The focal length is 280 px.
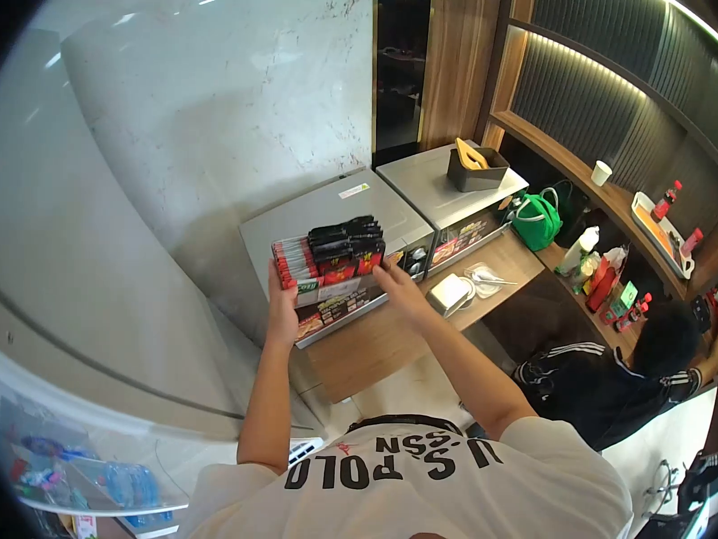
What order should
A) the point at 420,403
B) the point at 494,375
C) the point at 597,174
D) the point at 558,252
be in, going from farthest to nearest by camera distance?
1. the point at 420,403
2. the point at 558,252
3. the point at 597,174
4. the point at 494,375

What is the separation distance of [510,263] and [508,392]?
759 mm

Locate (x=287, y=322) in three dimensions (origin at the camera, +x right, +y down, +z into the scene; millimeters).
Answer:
(-119, 87, 439)

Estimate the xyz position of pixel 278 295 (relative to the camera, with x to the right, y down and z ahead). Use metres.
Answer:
(-0.134, 0.042, 0.442)

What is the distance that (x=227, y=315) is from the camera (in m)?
1.050

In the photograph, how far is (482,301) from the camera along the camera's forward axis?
920 millimetres

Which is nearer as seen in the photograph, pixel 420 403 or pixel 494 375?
pixel 494 375

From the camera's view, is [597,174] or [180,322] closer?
[180,322]

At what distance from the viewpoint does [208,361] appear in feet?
1.794

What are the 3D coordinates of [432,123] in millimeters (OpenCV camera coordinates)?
(274, -557, 918)

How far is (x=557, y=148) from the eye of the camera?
791 mm

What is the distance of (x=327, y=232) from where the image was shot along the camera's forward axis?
1.624 feet

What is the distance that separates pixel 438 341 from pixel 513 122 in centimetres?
99.0

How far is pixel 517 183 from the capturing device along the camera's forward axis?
844mm

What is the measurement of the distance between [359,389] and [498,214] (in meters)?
0.779

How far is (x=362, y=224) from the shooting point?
20.55 inches

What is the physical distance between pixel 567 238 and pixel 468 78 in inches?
33.41

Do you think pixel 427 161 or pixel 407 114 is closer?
pixel 427 161

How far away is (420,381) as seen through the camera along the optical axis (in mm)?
1458

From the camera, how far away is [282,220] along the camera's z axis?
2134mm

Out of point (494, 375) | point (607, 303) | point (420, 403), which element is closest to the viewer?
point (494, 375)

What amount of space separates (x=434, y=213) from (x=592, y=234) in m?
0.724

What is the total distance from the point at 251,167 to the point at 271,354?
56.8 centimetres
